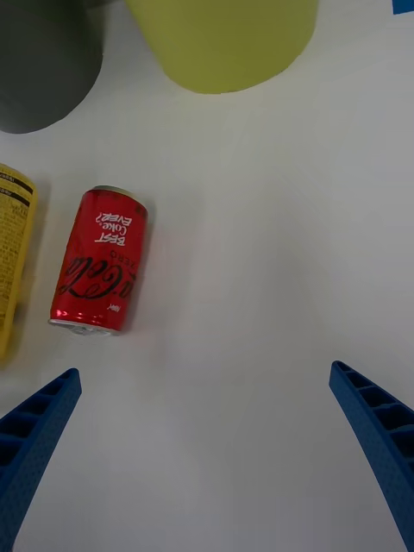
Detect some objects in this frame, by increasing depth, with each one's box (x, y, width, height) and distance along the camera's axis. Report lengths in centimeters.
red soda can: [49, 186, 98, 149], 22.9 cm
yellow-green container: [127, 0, 190, 93], 26.4 cm
dark gray container: [0, 0, 102, 134], 30.9 cm

